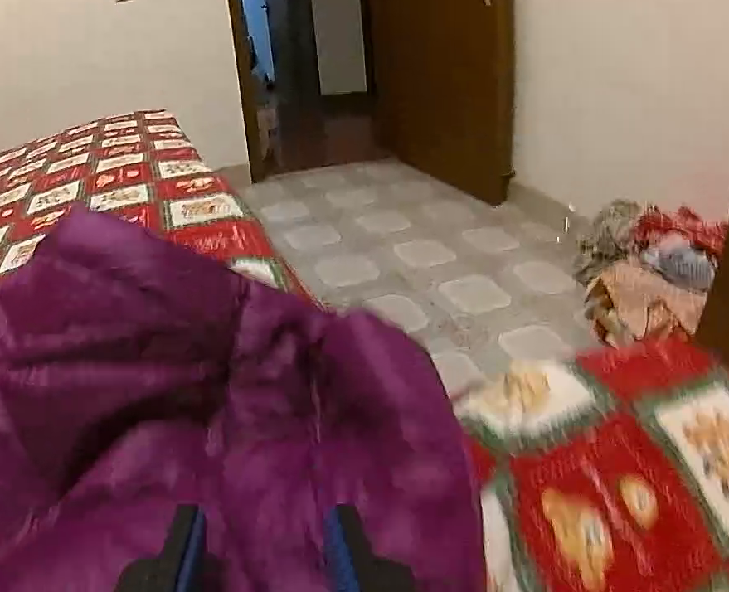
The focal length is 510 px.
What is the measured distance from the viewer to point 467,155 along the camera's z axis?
2.265 metres

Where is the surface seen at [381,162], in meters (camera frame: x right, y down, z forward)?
(0.113, -0.727, 2.737)

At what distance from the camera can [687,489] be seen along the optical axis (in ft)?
0.644

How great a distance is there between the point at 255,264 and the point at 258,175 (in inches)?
83.15

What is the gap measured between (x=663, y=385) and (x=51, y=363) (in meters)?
0.296

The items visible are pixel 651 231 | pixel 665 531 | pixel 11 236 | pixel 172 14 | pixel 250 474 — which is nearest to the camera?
pixel 250 474

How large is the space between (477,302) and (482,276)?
16.1cm

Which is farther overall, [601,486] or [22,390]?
[601,486]

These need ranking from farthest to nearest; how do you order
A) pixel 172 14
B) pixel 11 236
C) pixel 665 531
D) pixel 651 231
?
pixel 172 14, pixel 651 231, pixel 11 236, pixel 665 531

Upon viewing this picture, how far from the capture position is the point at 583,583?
16.4 centimetres

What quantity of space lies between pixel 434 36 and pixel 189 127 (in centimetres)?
119.5

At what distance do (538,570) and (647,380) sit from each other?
0.457ft

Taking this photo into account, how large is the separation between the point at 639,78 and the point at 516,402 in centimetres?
163.0

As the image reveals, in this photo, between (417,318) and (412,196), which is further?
(412,196)

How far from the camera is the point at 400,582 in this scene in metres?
0.084

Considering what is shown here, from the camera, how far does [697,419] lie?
23.1cm

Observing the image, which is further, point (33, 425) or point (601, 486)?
point (601, 486)

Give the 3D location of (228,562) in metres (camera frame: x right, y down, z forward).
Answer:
(-0.033, 0.067, 0.112)

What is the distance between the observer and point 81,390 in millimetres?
143

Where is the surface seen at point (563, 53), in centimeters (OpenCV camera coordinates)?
(76.9, -91.6, 165.3)

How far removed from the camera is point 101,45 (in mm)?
1763

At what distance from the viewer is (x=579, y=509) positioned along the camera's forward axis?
192mm

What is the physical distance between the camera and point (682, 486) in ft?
0.650
